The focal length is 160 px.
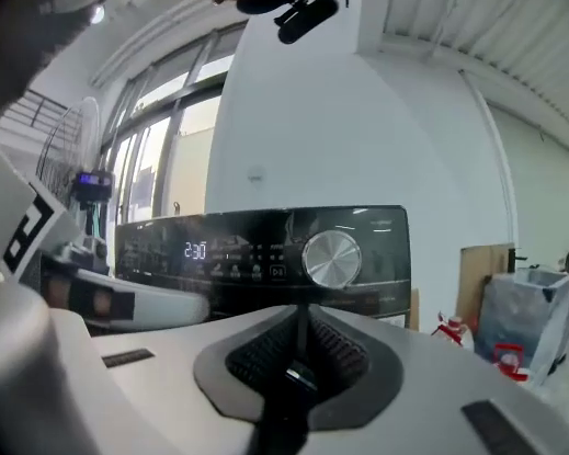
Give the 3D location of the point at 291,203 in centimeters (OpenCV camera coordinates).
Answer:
(3.8, -14.7, 100.0)

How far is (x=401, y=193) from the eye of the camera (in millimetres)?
844

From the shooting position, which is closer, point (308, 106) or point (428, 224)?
point (428, 224)

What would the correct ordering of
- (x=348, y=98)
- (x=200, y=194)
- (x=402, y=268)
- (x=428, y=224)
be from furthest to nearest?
(x=200, y=194)
(x=348, y=98)
(x=428, y=224)
(x=402, y=268)

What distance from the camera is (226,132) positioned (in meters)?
1.144

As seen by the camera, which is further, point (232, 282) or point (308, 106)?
point (308, 106)

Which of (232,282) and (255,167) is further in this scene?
(255,167)

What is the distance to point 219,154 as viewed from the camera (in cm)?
114.0

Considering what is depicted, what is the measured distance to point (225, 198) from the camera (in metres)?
1.105

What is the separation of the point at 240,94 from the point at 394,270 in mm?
1594

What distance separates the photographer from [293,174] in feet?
3.297

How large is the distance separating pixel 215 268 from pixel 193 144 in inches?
77.96

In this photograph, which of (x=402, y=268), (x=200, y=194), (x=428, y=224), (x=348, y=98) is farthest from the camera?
(x=200, y=194)

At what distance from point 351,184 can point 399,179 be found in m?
0.317

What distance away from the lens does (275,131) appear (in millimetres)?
1052

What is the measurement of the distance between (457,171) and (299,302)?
138.4cm

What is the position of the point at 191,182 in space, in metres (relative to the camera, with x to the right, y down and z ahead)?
(-0.965, -0.455, 1.592)

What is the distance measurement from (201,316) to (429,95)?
5.817 ft

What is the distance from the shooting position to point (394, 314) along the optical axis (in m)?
0.165

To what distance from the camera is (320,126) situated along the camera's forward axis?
98.1 centimetres

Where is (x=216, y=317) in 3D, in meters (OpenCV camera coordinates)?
(-0.093, 0.119, 0.202)

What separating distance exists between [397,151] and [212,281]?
3.877ft

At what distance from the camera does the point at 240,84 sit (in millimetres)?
1165
